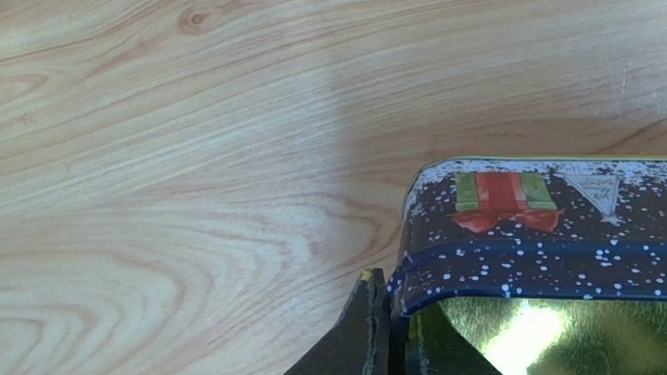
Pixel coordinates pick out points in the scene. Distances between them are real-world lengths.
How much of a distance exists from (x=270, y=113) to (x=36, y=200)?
0.08 metres

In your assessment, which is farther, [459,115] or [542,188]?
[459,115]

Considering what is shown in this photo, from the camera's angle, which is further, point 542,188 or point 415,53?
point 415,53

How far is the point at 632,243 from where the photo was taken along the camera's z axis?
3.88 inches

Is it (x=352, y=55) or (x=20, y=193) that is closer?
(x=352, y=55)

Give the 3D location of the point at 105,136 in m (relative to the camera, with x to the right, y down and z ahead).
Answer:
(-0.066, -0.015, 0.195)

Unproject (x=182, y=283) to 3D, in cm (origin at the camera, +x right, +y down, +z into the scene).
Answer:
(-4.6, 3.0, 20.2)

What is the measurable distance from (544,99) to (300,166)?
0.238 feet

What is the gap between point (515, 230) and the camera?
10.6cm

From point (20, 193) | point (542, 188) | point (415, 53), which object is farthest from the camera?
point (20, 193)

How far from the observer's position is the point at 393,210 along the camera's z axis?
188 mm

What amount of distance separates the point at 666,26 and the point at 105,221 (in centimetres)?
17.3

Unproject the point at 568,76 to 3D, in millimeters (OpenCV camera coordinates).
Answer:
(66, -31, 173)

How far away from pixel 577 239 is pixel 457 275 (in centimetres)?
2.1

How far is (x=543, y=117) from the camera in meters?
0.18

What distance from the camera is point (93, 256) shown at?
0.670 ft

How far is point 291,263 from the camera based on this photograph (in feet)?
0.64

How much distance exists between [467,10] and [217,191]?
89 millimetres

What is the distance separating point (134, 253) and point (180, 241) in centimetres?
1.5

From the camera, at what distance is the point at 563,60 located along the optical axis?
172 mm

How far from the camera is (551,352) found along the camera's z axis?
0.17 metres

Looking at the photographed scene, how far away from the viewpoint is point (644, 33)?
16.7 cm

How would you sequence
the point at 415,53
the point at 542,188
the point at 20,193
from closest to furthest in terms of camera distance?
the point at 542,188 → the point at 415,53 → the point at 20,193
